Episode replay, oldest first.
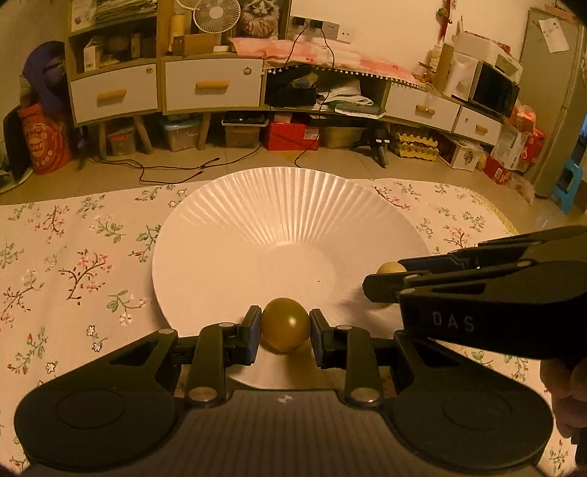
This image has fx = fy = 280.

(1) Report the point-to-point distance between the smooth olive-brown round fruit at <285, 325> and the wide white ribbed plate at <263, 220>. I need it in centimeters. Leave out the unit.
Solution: 10.4
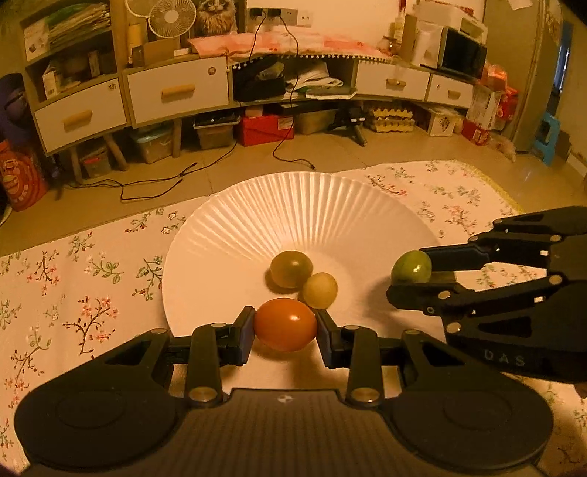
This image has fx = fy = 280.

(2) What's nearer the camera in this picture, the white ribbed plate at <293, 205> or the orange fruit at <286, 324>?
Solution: orange fruit
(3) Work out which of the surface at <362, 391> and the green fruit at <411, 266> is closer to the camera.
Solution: surface at <362, 391>
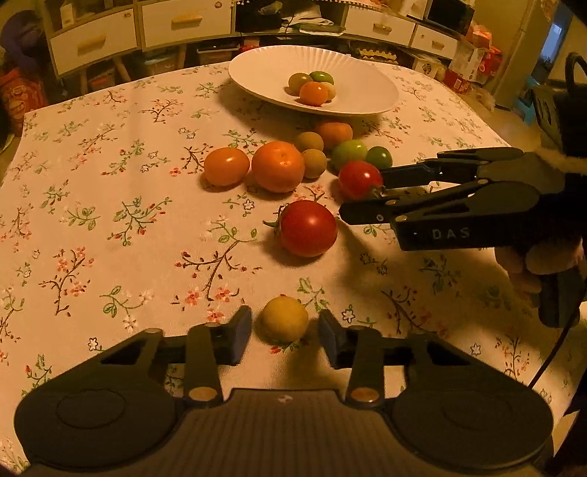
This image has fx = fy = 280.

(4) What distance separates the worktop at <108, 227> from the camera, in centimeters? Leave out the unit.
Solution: 15.4
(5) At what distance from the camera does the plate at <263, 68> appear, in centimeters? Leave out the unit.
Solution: 26.9
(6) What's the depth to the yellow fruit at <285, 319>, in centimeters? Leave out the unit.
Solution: 12.5
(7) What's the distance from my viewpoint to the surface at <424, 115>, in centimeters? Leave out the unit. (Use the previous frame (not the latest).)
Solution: 114.3
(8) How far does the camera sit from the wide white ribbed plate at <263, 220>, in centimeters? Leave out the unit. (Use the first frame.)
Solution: 21.0
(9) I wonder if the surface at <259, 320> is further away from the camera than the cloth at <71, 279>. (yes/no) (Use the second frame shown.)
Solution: No.
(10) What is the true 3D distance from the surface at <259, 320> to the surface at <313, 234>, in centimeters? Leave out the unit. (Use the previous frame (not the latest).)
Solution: 9.6
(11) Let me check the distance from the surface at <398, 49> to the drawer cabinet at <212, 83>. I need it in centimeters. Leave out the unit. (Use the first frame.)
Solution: 83.8
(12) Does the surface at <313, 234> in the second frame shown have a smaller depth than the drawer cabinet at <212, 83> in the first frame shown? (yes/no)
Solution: Yes.
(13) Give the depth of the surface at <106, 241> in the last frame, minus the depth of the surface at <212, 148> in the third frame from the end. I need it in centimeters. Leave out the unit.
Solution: -77.4
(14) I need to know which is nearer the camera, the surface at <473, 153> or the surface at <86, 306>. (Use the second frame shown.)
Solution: surface at <86, 306>
